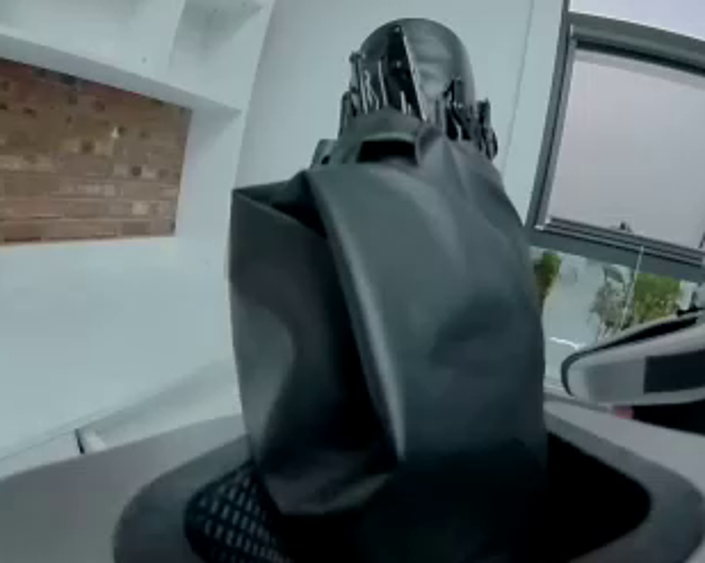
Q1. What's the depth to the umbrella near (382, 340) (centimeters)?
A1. 6.4 cm

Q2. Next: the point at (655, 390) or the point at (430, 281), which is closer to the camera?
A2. the point at (430, 281)

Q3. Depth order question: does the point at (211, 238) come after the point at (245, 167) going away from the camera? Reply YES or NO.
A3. NO

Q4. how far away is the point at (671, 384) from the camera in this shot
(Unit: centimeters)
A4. 12.9 cm

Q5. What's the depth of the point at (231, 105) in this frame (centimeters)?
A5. 90.2 cm

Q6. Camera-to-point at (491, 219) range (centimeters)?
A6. 7.6 cm

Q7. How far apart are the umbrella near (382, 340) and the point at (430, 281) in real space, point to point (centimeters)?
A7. 1.5 cm

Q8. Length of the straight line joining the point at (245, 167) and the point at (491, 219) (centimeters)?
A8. 145.8 cm

